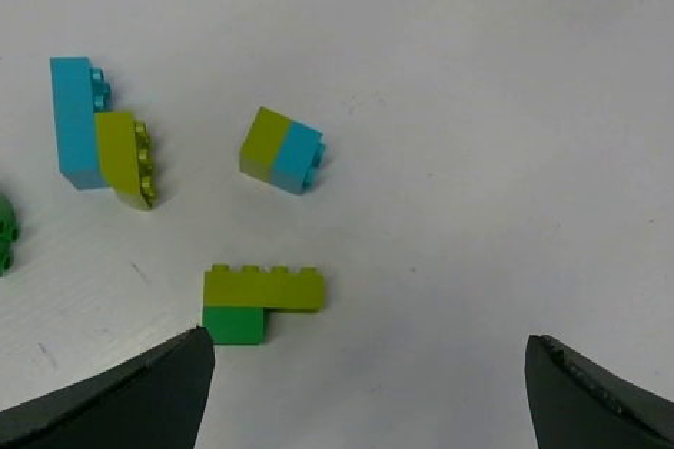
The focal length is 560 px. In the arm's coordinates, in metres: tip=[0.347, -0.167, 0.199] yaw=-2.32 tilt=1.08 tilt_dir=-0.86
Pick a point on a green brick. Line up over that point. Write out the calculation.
Green brick: at (233, 326)
Going straight down, the gripper lands at: (312, 364)
Offset right in the picture ≈ -0.043 m
Offset up in the picture ≈ 0.017 m
Picture right, in the arm's axes = (cos(yaw), sin(yaw)) = (cos(-2.32), sin(-2.32)) = (-0.681, -0.732)
Picture up, in the arm's axes = (-sin(yaw), cos(yaw)) = (0.732, -0.681)
Move = offset right * picture right + offset up * picture up = -0.043 * (-0.681, -0.732) + 0.017 * (0.732, -0.681) = (0.042, 0.020) m
Goal = tip + move = (0.347, -0.167) + (0.042, 0.020) = (0.389, -0.147) m
Length of the move = sqrt(0.042^2 + 0.020^2) = 0.047 m
Lined up before the move (within 0.02 m)? 0.047 >= 0.02, so no
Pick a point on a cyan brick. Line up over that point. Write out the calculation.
Cyan brick: at (73, 119)
Going straight down, the gripper lands at: (312, 364)
Offset right in the picture ≈ -0.133 m
Offset up in the picture ≈ 0.122 m
Picture right, in the arm's axes = (cos(yaw), sin(yaw)) = (cos(-2.32), sin(-2.32)) = (-0.681, -0.732)
Picture up, in the arm's axes = (-sin(yaw), cos(yaw)) = (0.732, -0.681)
Move = offset right * picture right + offset up * picture up = -0.133 * (-0.681, -0.732) + 0.122 * (0.732, -0.681) = (0.180, 0.014) m
Goal = tip + move = (0.347, -0.167) + (0.180, 0.014) = (0.527, -0.153) m
Length of the move = sqrt(0.180^2 + 0.014^2) = 0.181 m
Lined up before the move (within 0.02 m)? 0.181 >= 0.02, so no
